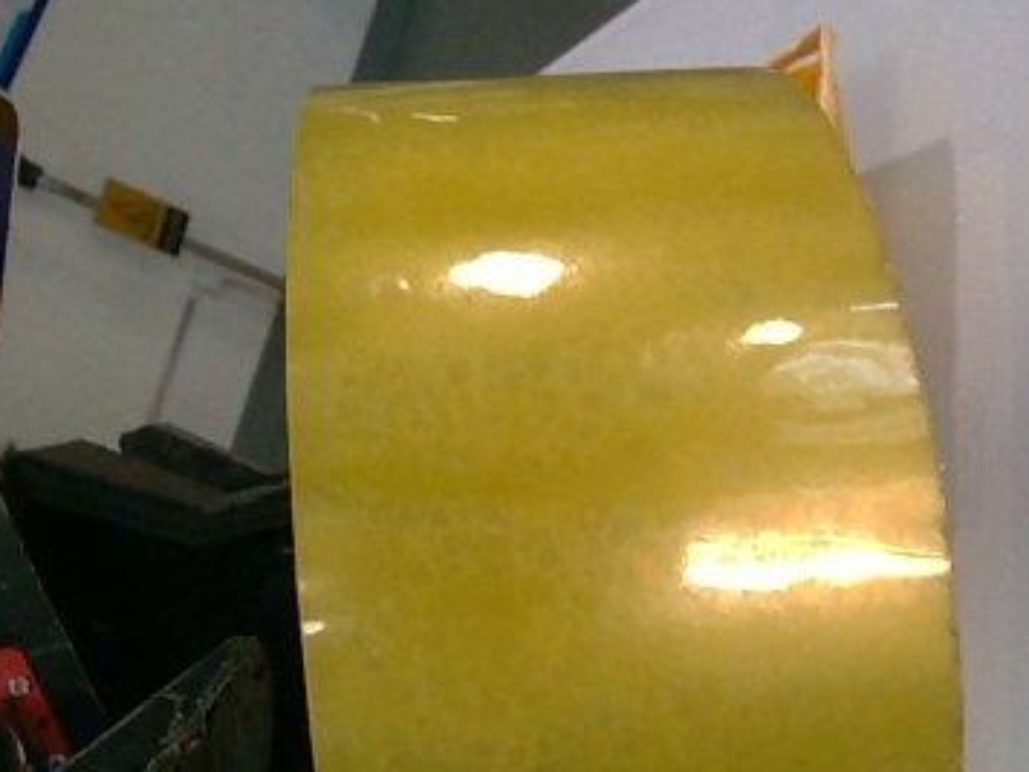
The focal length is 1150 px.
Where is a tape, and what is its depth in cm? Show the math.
Pixel: (625, 536)
Edges: (300, 601), (942, 543)
Size in the image = √((942 - 300)² + (601 - 543)²) = 645 px
Actual size ≈ 4.8 cm
Depth = focal length × actual size / size in the image = 1150 × 4.8 / 645 = 8.6 cm
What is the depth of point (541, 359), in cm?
8.9
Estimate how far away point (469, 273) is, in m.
0.091
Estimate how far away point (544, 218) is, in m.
0.094
